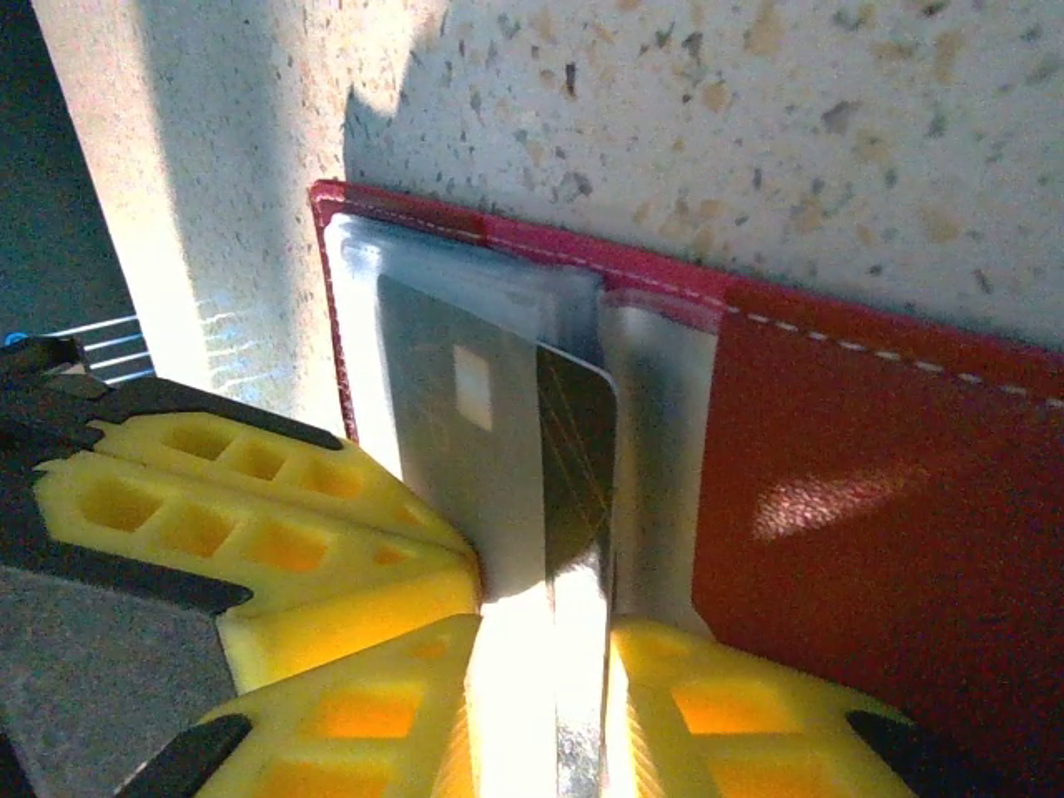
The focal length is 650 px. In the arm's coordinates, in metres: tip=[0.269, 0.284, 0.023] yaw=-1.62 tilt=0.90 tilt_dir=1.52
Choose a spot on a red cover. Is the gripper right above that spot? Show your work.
Red cover: at (881, 524)
Where the gripper would land: (559, 637)
Gap right in the picture ≈ 0.034 m
Gap up in the picture ≈ 0.036 m
Picture right, in the arm's axes = (cos(yaw), sin(yaw)) = (cos(-1.62), sin(-1.62)) = (-0.049, -0.999)
Picture up, in the arm's axes = (-sin(yaw), cos(yaw)) = (0.999, -0.049)
Move = gap right × picture right + gap up × picture up = 0.034 × (-0.049, -0.999) + 0.036 × (0.999, -0.049) = (0.034, -0.036) m
Target = tip + move = (0.269, 0.284) + (0.034, -0.036) = (0.303, 0.248) m
Length of the move = √(0.034² + (-0.036)²) = 0.050 m
Lined up (within 0.02 m)? 0.050 ≥ 0.02, so no
